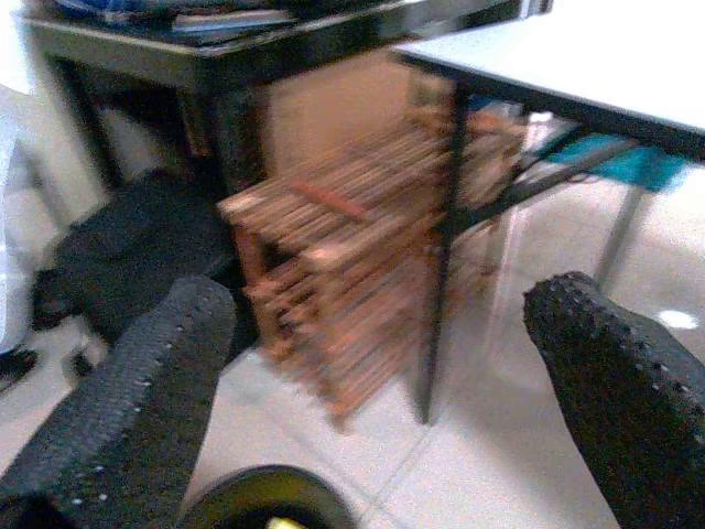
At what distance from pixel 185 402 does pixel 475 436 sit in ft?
2.886

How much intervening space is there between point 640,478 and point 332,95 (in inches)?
34.01

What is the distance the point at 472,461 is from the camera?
32.12 inches

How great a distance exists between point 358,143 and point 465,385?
54.4 centimetres

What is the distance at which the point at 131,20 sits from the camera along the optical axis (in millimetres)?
802

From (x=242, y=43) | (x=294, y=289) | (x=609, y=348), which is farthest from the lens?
(x=294, y=289)

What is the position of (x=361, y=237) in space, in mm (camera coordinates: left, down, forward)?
(-14, -29, 640)

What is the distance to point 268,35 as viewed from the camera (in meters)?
0.681

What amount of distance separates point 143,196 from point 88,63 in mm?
291

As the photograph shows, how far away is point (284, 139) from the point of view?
0.806 m

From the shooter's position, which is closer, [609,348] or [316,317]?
[609,348]

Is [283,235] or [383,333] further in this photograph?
[383,333]

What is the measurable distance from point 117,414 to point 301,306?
737mm

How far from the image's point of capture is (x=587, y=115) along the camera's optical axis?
14.26 inches

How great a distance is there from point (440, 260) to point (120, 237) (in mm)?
705

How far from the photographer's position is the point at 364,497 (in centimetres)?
77.8

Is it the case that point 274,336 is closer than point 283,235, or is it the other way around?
point 283,235

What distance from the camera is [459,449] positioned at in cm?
83.3

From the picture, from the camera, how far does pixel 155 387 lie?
6.5 cm

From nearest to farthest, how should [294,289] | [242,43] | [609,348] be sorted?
1. [609,348]
2. [242,43]
3. [294,289]

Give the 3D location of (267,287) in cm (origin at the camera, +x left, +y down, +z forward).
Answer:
(15.7, 5.4, 82.2)

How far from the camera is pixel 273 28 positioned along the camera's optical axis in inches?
27.48

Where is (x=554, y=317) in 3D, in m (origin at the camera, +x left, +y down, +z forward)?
(-0.040, 0.012, 0.089)
